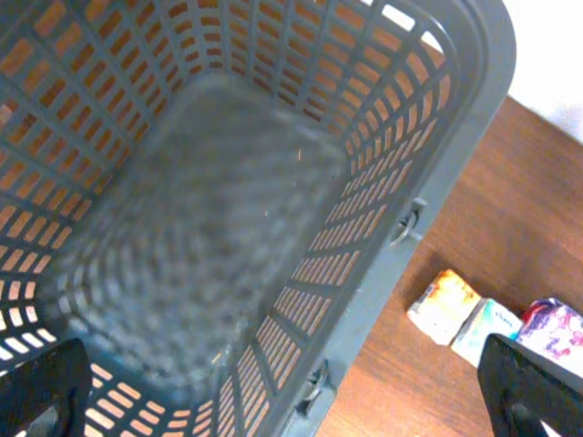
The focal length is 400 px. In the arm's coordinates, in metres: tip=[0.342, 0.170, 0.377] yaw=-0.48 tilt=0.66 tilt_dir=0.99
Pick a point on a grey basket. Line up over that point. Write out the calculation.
Grey basket: at (431, 145)
Where the gripper would land: (260, 311)
Gap right in the picture: about 0.101 m
Gap up in the picture: about 0.110 m
Picture right, in the arm's axes = (cos(yaw), sin(yaw)) = (cos(-0.48), sin(-0.48)) = (0.887, -0.462)
Picture up, in the arm's axes = (-sin(yaw), cos(yaw)) = (0.462, 0.887)
Move = gap right * picture right + gap up * picture up = 0.101 * (0.887, -0.462) + 0.110 * (0.462, 0.887) = (0.140, 0.051) m
Goal = tip + move = (0.342, 0.170) + (0.140, 0.051) = (0.482, 0.221) m
Distance to move = sqrt(0.140^2 + 0.051^2) = 0.149 m
Lined up before moving (within 0.02 m)? 0.149 >= 0.02, so no
